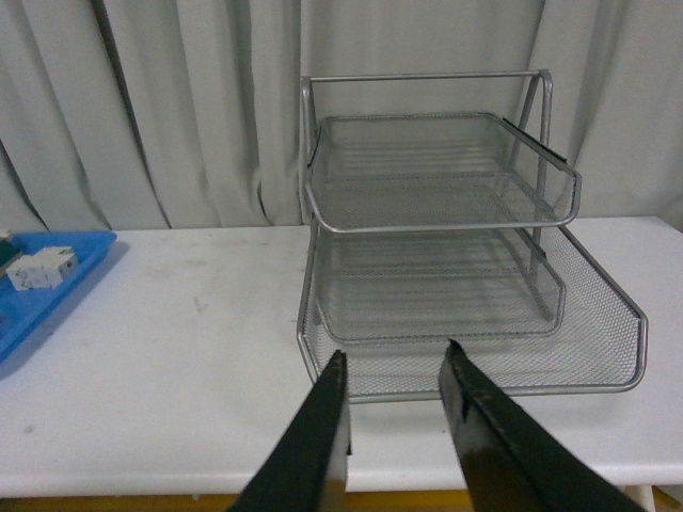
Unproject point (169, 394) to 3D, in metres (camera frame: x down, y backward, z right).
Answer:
(0.138, -0.437, -0.179)

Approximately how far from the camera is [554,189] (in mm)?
450

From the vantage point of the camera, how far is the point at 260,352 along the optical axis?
0.484m

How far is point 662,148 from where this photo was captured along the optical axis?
651 millimetres

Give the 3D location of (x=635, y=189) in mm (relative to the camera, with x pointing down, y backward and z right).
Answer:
(-119, -695, 485)

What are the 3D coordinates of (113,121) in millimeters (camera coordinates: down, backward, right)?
(-207, -622, -337)

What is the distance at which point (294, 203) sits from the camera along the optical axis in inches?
27.89

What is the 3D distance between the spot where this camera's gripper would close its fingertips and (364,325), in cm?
40.4

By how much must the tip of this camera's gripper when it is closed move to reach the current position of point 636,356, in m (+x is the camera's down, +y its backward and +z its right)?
(0.045, -0.198, 0.201)

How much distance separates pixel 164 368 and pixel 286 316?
0.501ft

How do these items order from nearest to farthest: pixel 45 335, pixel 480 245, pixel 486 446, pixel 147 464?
pixel 486 446 < pixel 147 464 < pixel 45 335 < pixel 480 245

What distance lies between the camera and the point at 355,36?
0.587 metres

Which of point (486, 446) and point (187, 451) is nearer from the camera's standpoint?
point (486, 446)

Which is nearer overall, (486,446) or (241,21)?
(486,446)

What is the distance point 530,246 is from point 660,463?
0.832 ft

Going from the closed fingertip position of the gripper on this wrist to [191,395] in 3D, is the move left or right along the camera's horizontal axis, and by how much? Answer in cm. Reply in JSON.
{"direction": "left", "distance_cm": 16.3}

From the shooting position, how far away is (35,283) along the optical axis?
0.580m

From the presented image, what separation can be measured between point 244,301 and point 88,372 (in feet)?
0.642

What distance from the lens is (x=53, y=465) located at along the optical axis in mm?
371

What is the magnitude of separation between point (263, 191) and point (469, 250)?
336mm

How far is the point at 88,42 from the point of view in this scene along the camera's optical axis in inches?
22.12

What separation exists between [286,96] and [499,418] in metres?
0.602

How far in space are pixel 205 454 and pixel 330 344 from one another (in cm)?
15.7

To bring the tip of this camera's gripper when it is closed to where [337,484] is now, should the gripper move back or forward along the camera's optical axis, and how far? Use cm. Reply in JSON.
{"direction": "back", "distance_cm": 2.3}

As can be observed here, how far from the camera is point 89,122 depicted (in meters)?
0.616

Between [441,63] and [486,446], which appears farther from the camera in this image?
[441,63]

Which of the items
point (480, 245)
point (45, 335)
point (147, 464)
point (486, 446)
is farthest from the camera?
point (480, 245)
